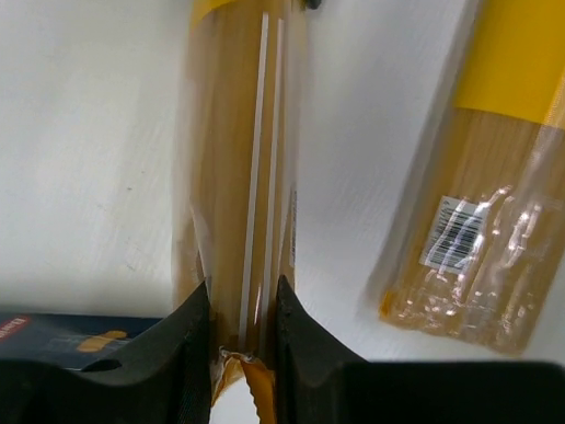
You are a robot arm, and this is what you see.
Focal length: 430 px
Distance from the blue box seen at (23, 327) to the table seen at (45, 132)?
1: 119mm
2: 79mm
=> 1
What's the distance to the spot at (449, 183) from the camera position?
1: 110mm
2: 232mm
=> 2
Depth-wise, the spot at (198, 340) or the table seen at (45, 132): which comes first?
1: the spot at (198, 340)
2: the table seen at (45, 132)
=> 1
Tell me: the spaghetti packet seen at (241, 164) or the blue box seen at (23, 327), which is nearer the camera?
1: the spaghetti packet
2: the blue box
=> 1
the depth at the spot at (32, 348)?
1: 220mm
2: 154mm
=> 1
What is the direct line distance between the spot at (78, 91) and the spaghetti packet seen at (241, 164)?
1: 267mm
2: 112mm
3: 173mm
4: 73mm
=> 3
